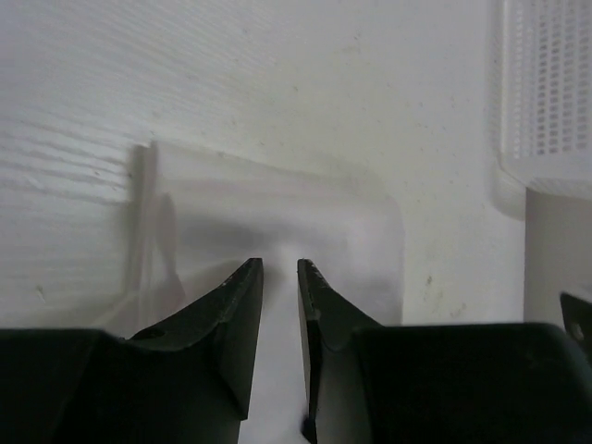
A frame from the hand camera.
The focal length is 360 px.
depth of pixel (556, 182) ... 18.6 in
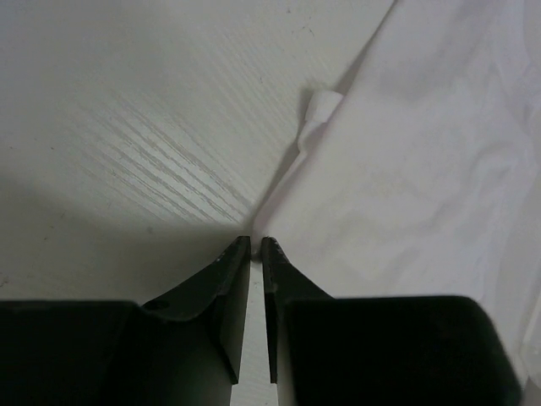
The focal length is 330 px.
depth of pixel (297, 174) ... 6.6 in
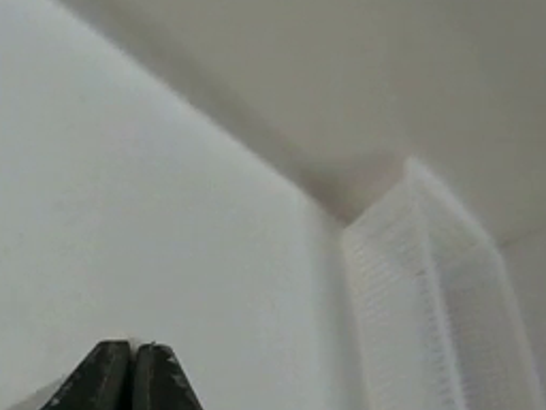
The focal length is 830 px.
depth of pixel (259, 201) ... 31.7 in
